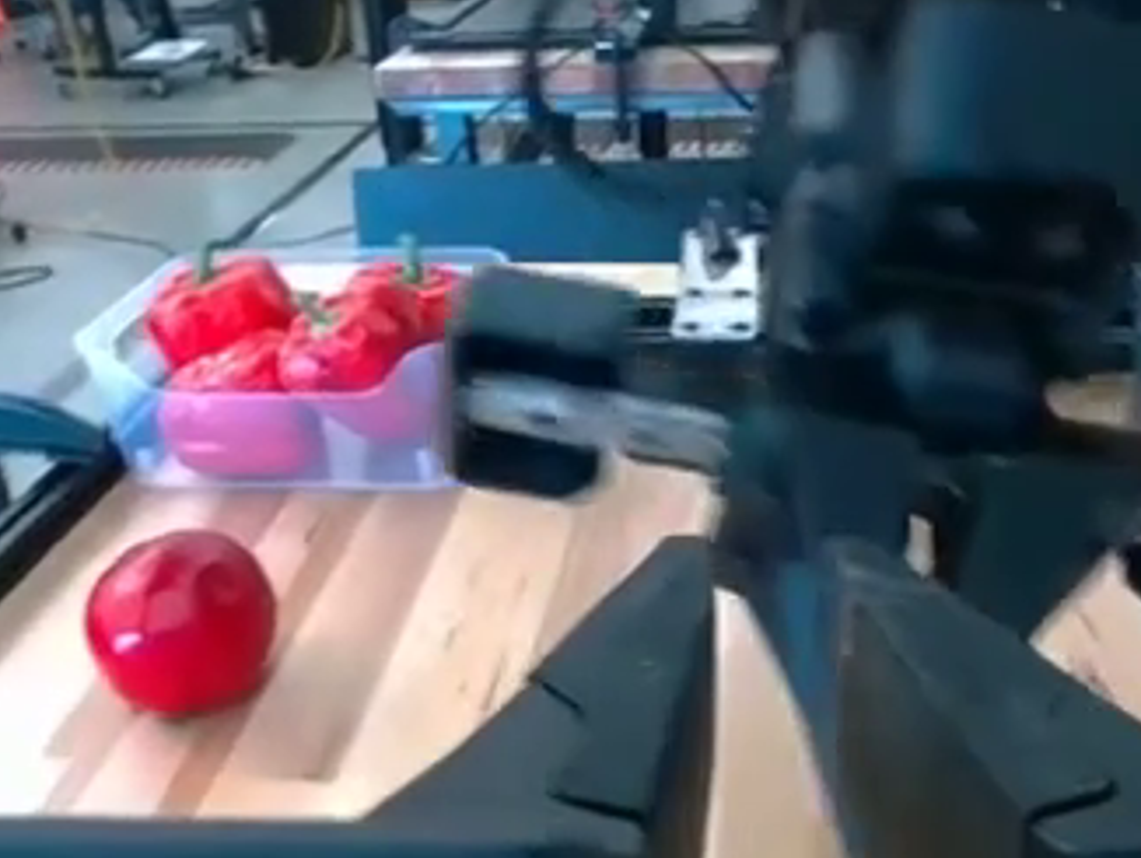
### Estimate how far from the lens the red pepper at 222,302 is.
Around 0.587 m.

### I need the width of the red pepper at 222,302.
Around 0.075 m.

